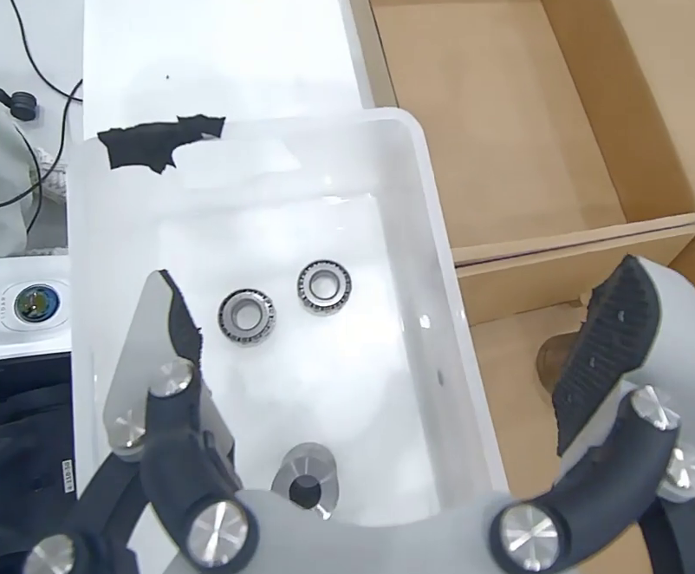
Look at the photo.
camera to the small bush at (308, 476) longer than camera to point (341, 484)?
nope
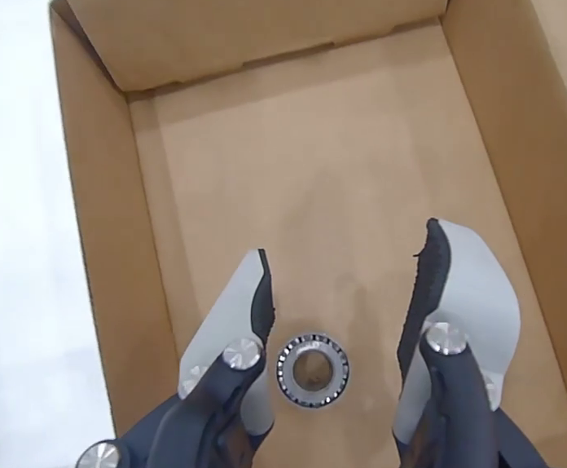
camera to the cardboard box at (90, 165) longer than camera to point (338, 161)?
nope
